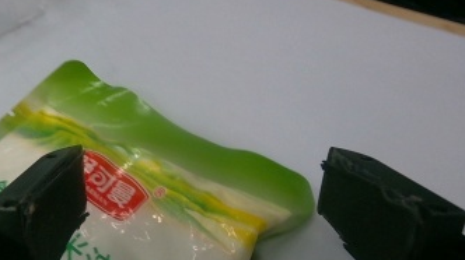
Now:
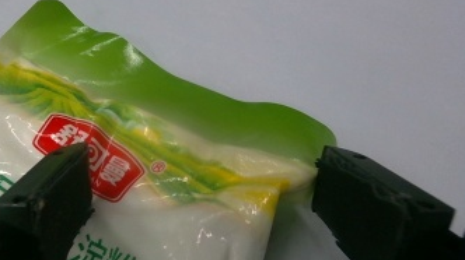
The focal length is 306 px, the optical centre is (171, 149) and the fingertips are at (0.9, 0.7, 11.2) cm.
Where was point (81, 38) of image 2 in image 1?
[97, 91]
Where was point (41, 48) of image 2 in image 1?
[63, 98]
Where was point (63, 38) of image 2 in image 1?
[82, 90]
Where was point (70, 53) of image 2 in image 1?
[87, 103]
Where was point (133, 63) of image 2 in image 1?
[140, 111]
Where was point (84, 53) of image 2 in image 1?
[99, 103]
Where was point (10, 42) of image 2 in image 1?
[39, 94]
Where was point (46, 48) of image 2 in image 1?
[68, 98]
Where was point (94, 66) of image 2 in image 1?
[107, 112]
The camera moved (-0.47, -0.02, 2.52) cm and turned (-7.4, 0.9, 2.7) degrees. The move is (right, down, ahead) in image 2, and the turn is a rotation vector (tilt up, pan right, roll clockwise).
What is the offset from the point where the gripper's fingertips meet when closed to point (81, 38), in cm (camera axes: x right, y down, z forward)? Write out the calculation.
Match in image 1: (97, 91)
Lens distortion: small, but the parallax is too slight for a reliable depth
Depth ≈ 13.8 cm
Right of the camera = (x - centre x) * depth / focal length = (81 - 171) * 13.8 / 306 = -4.1 cm
Down from the camera = (y - centre y) * depth / focal length = (38 - 149) * 13.8 / 306 = -5.0 cm
From the fingertips = (right, down, depth) - fingertips = (-4.1, -5.0, 13.8) - (0.9, 0.7, 11.2) = (-5.0, -5.7, 2.6) cm
Would the fingertips close on that exact spot? no
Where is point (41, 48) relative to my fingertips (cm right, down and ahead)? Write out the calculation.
Match in image 1: (63, 98)
Lens distortion: small, but the parallax is too slight for a reliable depth
Depth ≈ 13.5 cm
Right of the camera = (x - centre x) * depth / focal length = (41 - 171) * 13.5 / 306 = -5.7 cm
Down from the camera = (y - centre y) * depth / focal length = (48 - 149) * 13.5 / 306 = -4.5 cm
From the fingertips = (right, down, depth) - fingertips = (-5.7, -4.5, 13.5) - (0.9, 0.7, 11.2) = (-6.6, -5.2, 2.3) cm
Would the fingertips close on that exact spot? no
